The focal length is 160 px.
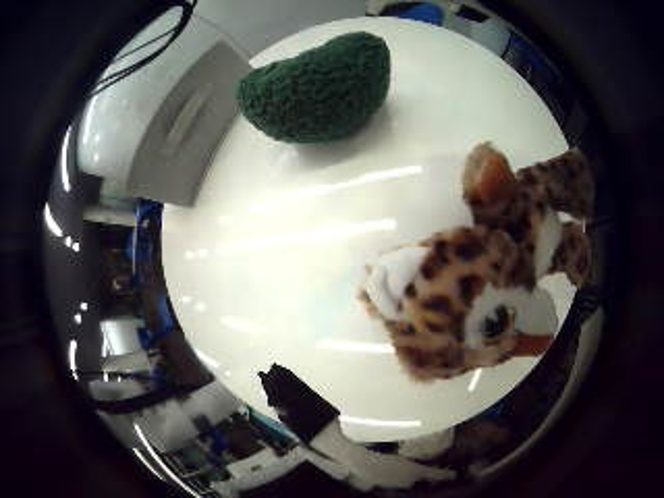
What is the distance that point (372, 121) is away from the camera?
135mm

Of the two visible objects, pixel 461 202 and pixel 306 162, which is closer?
pixel 461 202

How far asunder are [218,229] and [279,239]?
0.417 feet

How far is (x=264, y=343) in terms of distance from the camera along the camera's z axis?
16.0cm

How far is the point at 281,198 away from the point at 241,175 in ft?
0.32

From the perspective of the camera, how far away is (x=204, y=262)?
0.22m

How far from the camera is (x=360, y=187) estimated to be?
13.5 centimetres

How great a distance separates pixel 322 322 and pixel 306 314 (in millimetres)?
19

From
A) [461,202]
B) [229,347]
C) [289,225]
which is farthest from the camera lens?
[229,347]

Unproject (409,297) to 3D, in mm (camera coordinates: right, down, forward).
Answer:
(33, 22, 58)

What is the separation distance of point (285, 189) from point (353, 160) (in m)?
0.08

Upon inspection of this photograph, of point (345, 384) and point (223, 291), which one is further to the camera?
point (223, 291)

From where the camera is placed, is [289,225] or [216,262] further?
[216,262]

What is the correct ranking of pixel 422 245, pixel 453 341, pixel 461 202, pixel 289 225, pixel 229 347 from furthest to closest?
pixel 229 347, pixel 289 225, pixel 461 202, pixel 422 245, pixel 453 341

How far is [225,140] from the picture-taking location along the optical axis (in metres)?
0.24

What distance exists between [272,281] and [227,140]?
29.9 centimetres

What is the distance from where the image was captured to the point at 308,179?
0.15 metres

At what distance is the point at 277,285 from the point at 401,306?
0.13 metres

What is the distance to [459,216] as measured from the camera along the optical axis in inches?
4.04

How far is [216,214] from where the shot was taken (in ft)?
0.70

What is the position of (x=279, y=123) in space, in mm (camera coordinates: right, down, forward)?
(-40, -94, 97)

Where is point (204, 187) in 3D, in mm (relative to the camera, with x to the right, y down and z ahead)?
(-253, -113, 244)

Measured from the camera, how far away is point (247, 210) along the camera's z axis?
18.4 cm
